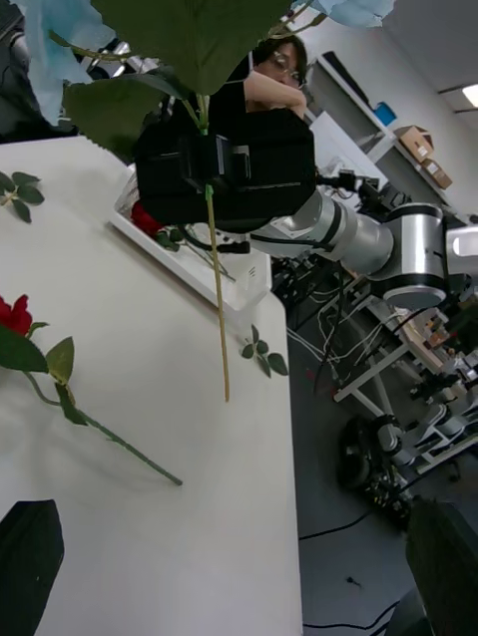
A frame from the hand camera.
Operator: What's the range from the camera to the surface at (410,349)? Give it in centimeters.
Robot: 268.0 cm
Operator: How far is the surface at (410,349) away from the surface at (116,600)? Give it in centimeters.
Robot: 267.8 cm
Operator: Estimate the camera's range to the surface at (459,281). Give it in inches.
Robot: 23.1 in
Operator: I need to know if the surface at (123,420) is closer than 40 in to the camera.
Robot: Yes
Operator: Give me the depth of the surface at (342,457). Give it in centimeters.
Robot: 236.3 cm
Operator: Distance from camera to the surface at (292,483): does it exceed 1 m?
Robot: No
